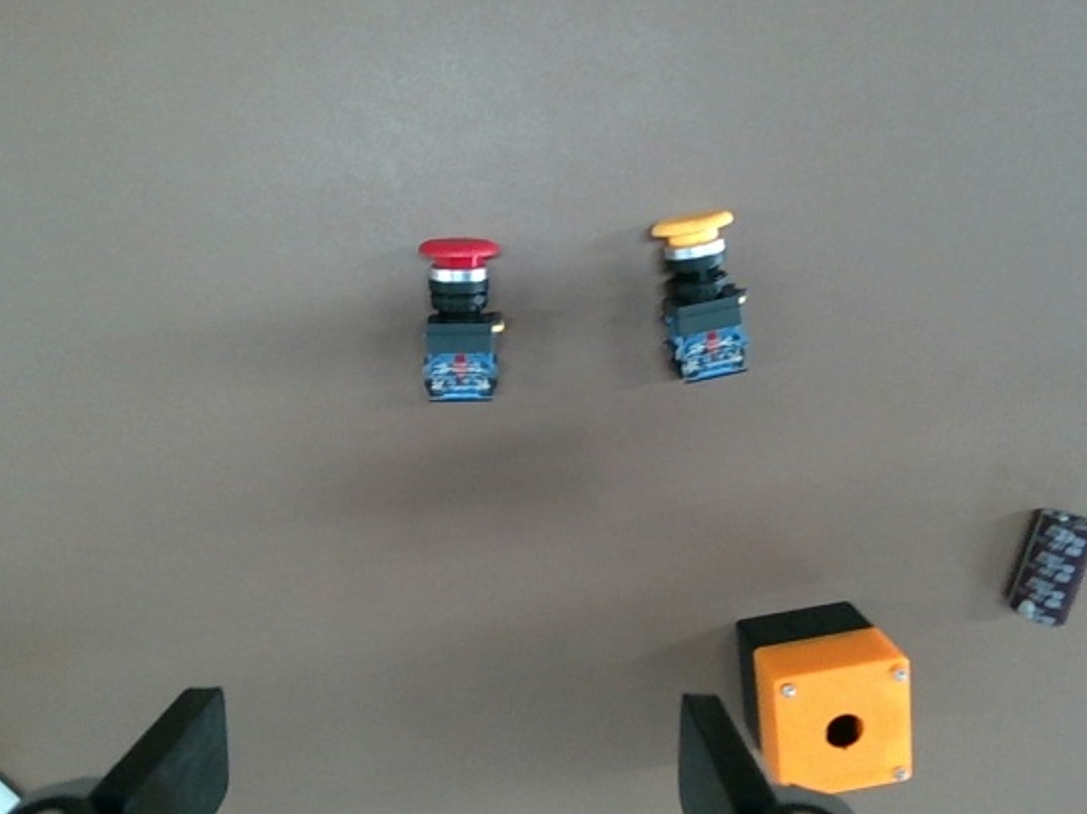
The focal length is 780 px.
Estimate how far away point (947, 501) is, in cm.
44.7
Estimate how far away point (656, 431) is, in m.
0.427
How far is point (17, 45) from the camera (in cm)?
36.0
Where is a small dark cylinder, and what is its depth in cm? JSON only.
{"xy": [1053, 563], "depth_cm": 43.7}
